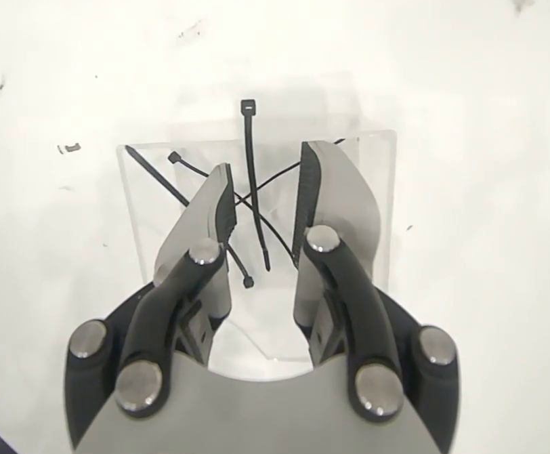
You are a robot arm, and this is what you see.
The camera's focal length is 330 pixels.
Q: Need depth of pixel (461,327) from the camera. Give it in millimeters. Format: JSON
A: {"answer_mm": 182}
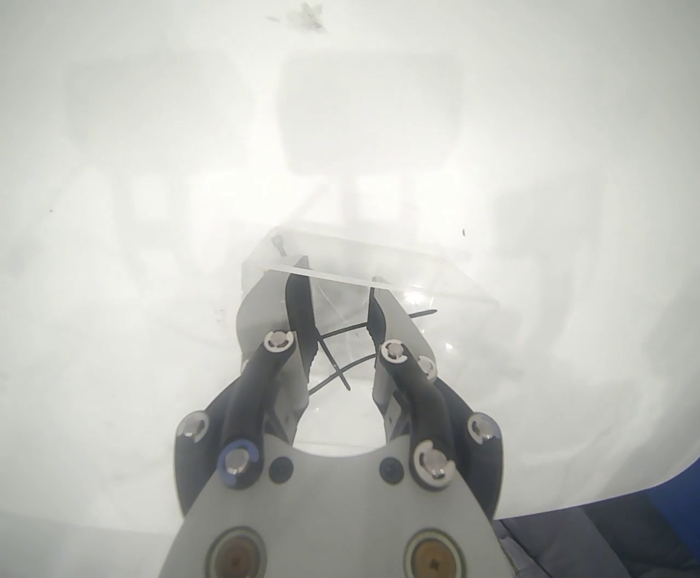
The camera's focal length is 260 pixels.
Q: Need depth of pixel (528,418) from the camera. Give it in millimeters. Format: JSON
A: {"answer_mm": 195}
